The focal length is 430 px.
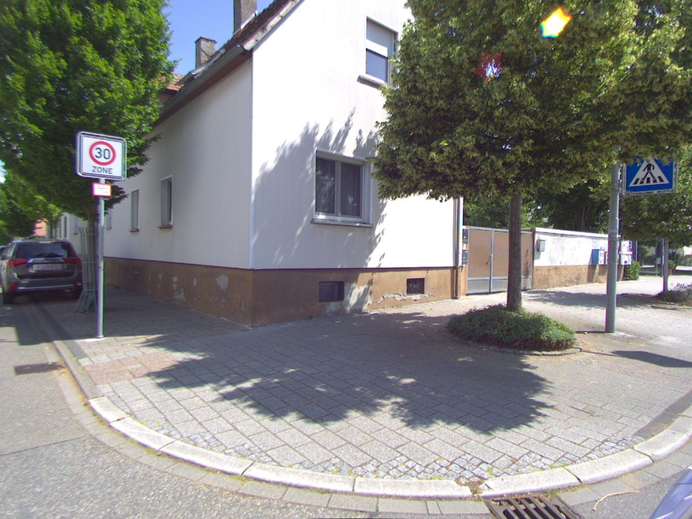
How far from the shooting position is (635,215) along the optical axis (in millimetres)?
13296

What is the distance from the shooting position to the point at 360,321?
7.86 meters

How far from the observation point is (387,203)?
30.9ft

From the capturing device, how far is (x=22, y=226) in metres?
29.2

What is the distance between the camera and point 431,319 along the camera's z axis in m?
8.11

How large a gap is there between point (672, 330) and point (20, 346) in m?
11.3

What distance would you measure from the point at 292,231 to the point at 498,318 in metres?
3.85

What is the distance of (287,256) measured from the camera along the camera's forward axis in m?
7.88

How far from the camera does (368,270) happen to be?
914 centimetres

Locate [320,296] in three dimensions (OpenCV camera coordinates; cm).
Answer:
(-50, 73, 866)

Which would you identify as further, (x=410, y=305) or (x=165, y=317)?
(x=410, y=305)

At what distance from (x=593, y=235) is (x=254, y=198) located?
1483cm

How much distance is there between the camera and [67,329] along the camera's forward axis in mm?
7743

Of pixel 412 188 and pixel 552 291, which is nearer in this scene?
pixel 412 188

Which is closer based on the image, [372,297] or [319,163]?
[319,163]

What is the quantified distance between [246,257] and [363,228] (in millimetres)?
2649

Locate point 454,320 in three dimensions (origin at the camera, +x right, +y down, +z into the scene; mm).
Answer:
(1812, 968, 7095)

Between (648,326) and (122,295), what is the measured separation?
43.1ft

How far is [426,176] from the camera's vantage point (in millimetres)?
5552

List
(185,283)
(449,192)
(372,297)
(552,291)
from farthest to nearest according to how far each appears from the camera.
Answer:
1. (552,291)
2. (185,283)
3. (372,297)
4. (449,192)

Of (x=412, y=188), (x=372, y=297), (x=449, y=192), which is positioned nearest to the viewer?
(x=412, y=188)

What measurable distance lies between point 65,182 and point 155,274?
155 inches

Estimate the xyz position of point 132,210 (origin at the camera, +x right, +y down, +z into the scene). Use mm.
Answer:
(-6893, -1533, 14048)
